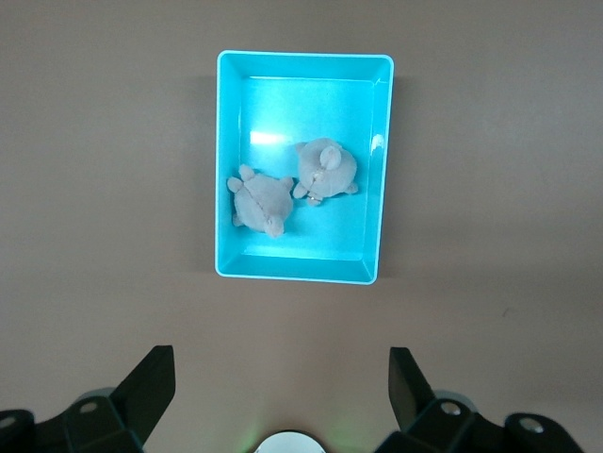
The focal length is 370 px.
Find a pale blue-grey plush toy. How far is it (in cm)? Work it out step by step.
Position in the image: (262, 197)
Opposite edges: (234, 194), (291, 210)
Size in the image = √((291 - 234)² + (210 - 194)²) = 59 px
True size ≈ 9.4 cm
Distance = focal length × true size / size in the image = 370 × 9.4 / 59 = 58.9 cm
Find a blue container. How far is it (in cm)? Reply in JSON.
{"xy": [279, 99], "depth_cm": 60.0}
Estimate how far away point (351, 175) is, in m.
0.56
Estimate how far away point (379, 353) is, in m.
0.67
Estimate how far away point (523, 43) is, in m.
0.57
